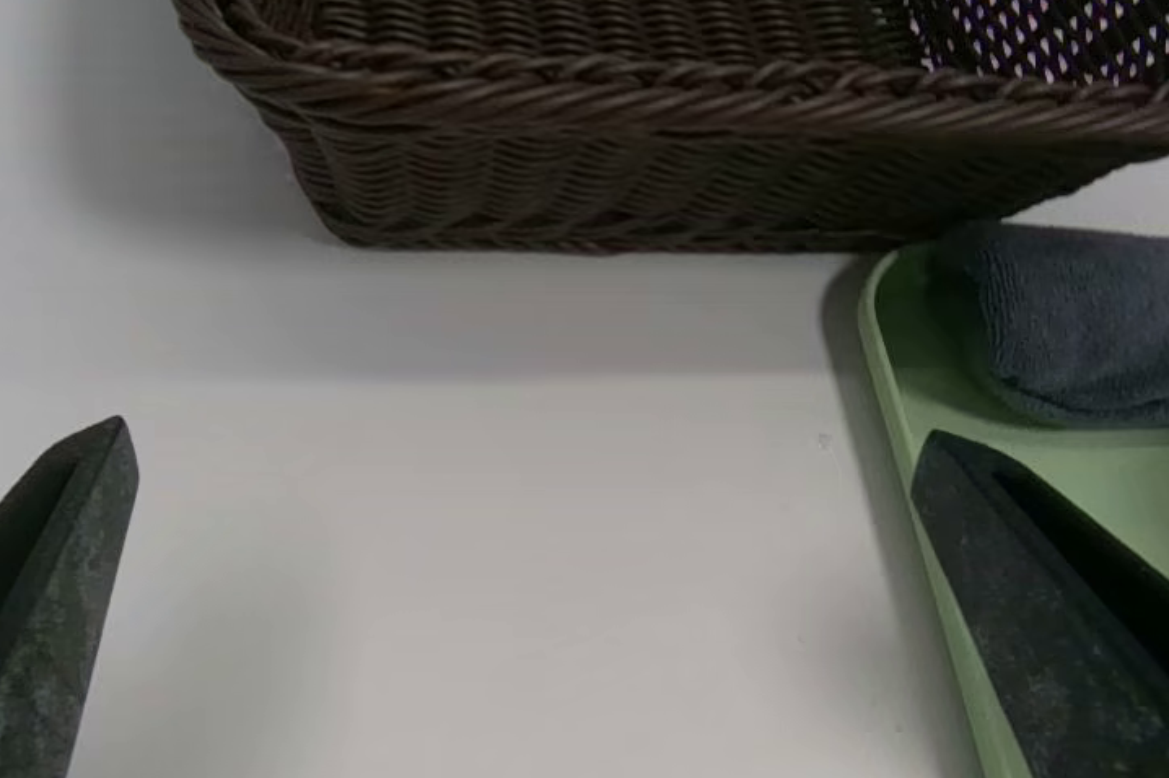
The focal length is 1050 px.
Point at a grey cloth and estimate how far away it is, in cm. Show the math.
Position in the image: (1138, 332)
Edges: (1151, 425), (1167, 240)
Size in the image = sqrt((1167 - 1151)^2 + (425 - 240)^2) = 186 px
Physical size: about 5.7 cm
Distance = focal length * physical size / size in the image = 1050 * 5.7 / 186 = 32.2 cm
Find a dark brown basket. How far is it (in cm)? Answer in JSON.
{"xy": [546, 72], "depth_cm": 24.3}
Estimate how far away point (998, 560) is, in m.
0.106
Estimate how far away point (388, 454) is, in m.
0.304
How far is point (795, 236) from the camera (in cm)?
34.3
